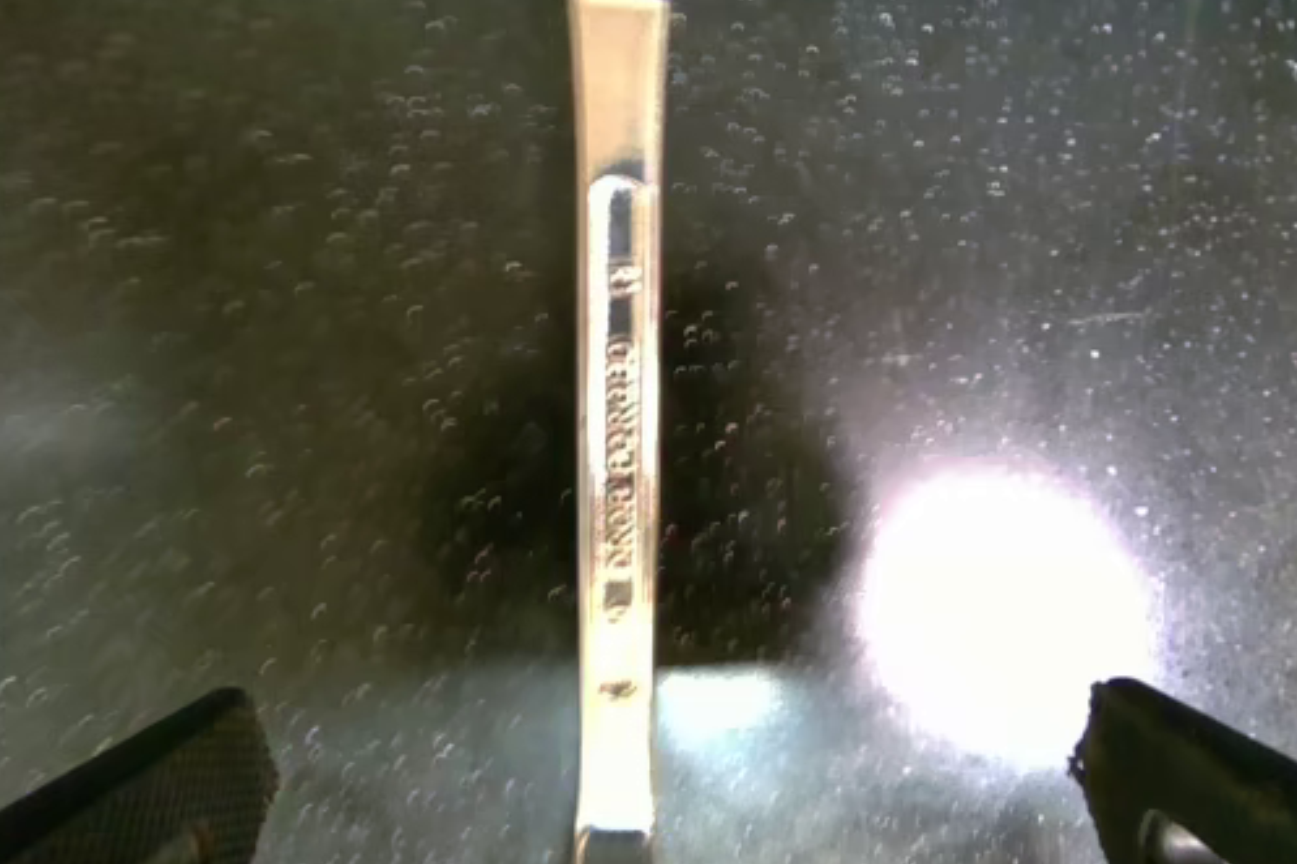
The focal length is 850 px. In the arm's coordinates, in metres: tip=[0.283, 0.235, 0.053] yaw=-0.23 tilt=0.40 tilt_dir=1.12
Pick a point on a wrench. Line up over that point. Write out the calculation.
Wrench: at (617, 426)
Where the gripper would land: (649, 621)
Error right in the picture ≈ -0.005 m
Error up in the picture ≈ 0.033 m
Picture right, in the arm's axes = (cos(yaw), sin(yaw)) = (cos(-0.23), sin(-0.23)) = (0.974, -0.228)
Picture up, in the arm's axes = (-sin(yaw), cos(yaw)) = (0.228, 0.974)
Move = error right × picture right + error up × picture up = -0.005 × (0.974, -0.228) + 0.033 × (0.228, 0.974) = (0.003, 0.033) m
Target = tip + move = (0.283, 0.235) + (0.003, 0.033) = (0.286, 0.268) m
Distance to move = √(0.003² + 0.033²) = 0.033 m
Lined up to begin with (within 0.02 m)? 0.033 ≥ 0.02, so no
